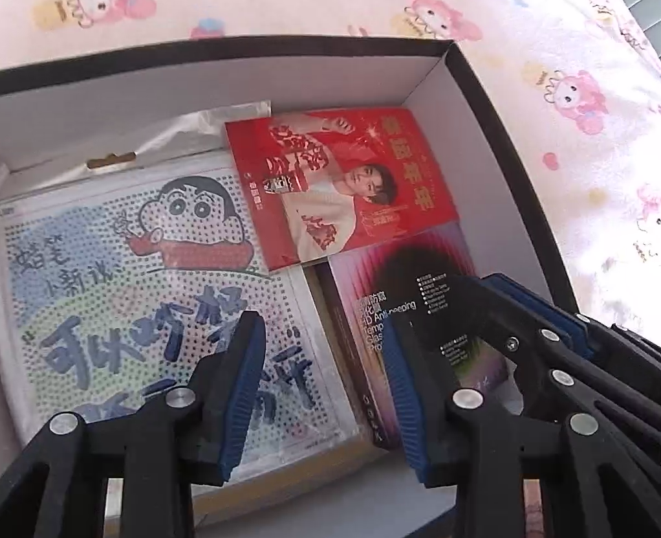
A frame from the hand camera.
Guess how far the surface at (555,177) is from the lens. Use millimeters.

~298 millimeters

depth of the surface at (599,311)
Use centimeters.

~27.9 centimeters

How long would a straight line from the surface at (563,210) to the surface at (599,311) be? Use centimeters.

~9.3 centimeters

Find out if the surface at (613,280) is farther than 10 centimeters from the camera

yes

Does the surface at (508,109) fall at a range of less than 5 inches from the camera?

no

